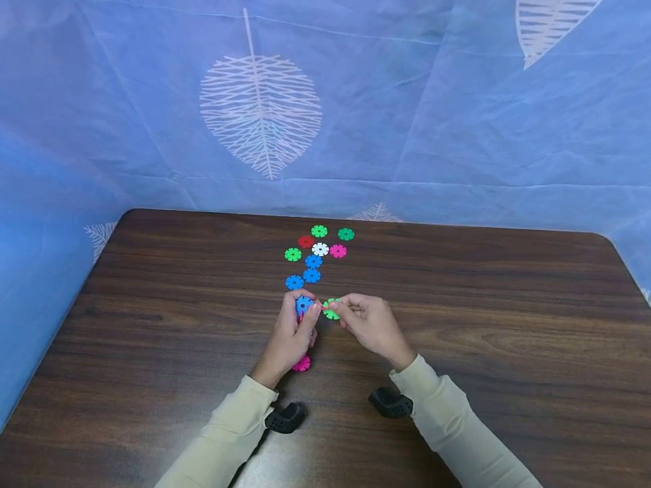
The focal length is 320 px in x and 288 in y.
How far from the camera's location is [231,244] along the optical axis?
633 millimetres

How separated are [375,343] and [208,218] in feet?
1.474

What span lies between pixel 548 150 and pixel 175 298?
0.637 m

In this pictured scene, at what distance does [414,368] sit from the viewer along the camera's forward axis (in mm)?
398

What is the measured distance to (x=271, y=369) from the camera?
406 mm

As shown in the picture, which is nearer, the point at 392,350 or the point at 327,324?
the point at 392,350

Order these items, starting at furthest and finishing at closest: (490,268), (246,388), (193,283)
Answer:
(490,268) → (193,283) → (246,388)

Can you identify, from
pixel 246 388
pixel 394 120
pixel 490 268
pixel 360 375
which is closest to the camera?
pixel 246 388

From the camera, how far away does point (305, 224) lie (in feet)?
2.199

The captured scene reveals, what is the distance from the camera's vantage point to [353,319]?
0.442m

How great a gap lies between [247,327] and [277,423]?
0.588 feet

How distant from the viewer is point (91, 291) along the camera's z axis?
0.553 meters

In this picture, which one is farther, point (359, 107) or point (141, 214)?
point (141, 214)

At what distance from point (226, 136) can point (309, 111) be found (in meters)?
0.131

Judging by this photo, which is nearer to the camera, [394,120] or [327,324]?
[394,120]

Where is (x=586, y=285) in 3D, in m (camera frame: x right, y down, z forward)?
(0.461, 0.082, 0.625)

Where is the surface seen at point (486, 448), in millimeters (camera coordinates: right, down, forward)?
(169, 240, 360)

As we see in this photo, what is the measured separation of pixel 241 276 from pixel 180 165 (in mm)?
241

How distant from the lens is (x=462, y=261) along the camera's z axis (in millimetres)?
640

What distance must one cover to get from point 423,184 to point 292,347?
36.9 cm

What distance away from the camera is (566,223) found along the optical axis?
0.662m

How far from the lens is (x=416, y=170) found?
1.766 ft

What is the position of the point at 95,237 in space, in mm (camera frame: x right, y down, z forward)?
(-442, -13, 581)
